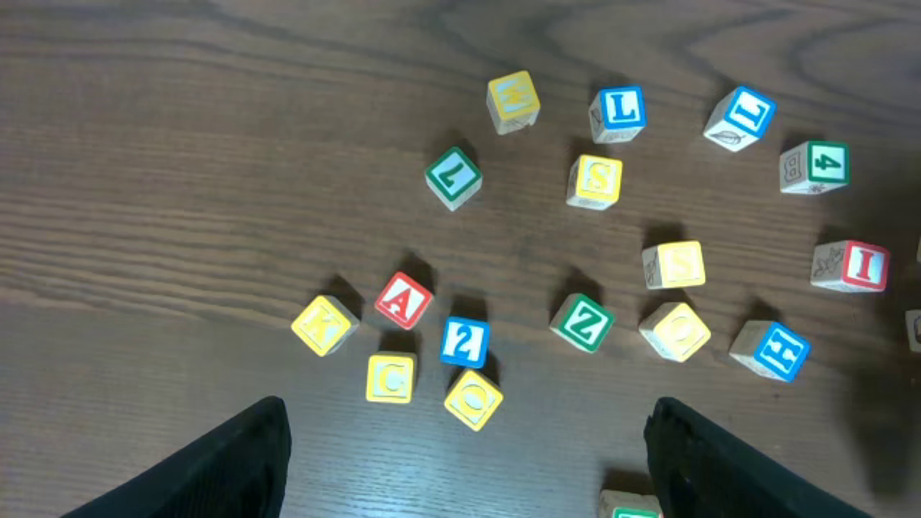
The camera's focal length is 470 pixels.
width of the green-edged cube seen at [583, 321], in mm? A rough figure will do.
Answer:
34 millimetres
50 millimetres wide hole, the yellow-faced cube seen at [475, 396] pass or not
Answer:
Yes
